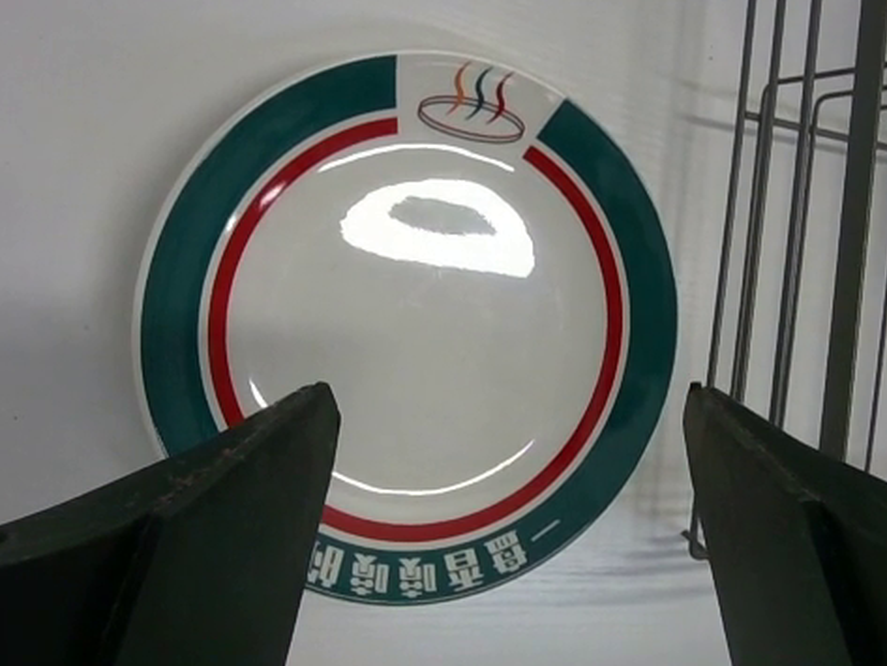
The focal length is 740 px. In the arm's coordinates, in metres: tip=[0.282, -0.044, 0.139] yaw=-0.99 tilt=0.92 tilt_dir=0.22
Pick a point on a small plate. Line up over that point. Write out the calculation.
Small plate: at (413, 233)
Where the gripper would land: (365, 351)
Error right in the picture ≈ 0.018 m
Error up in the picture ≈ 0.043 m
Picture right, in the arm's axes = (cos(yaw), sin(yaw)) = (cos(-0.99), sin(-0.99)) = (0.549, -0.836)
Picture up, in the arm's axes = (-sin(yaw), cos(yaw)) = (0.836, 0.549)
Move = error right × picture right + error up × picture up = 0.018 × (0.549, -0.836) + 0.043 × (0.836, 0.549) = (0.046, 0.009) m
Goal = tip + move = (0.282, -0.044) + (0.046, 0.009) = (0.328, -0.035) m
Distance to move = √(0.046² + 0.009²) = 0.047 m
Already lined up (within 0.02 m)? 0.047 ≥ 0.02, so no
